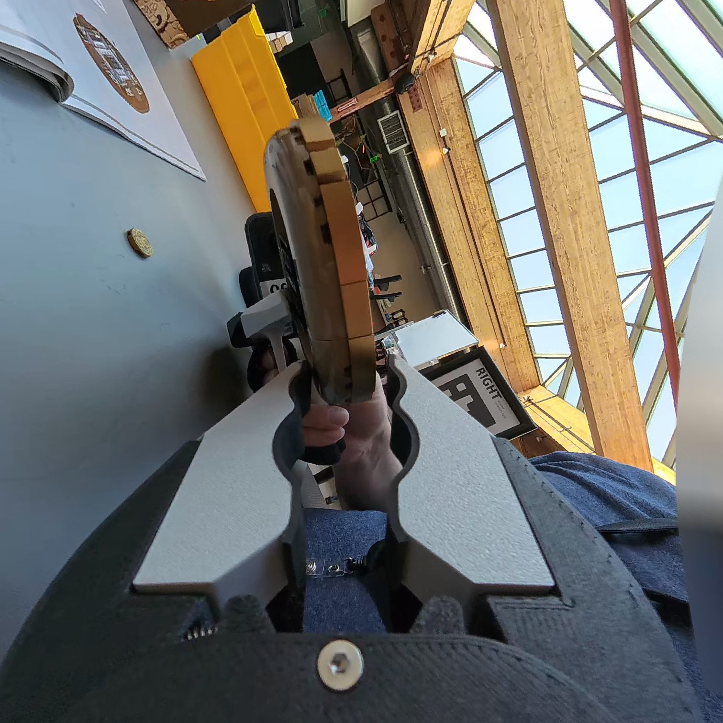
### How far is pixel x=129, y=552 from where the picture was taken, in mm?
About 64 millimetres.

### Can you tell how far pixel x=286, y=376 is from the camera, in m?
About 0.120 metres.

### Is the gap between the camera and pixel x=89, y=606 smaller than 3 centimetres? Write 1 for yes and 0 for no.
0

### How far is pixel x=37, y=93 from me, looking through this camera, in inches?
About 7.4 inches.

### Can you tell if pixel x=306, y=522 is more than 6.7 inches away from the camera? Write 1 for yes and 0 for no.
1

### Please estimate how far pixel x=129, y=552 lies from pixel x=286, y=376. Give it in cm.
About 6.5 centimetres.

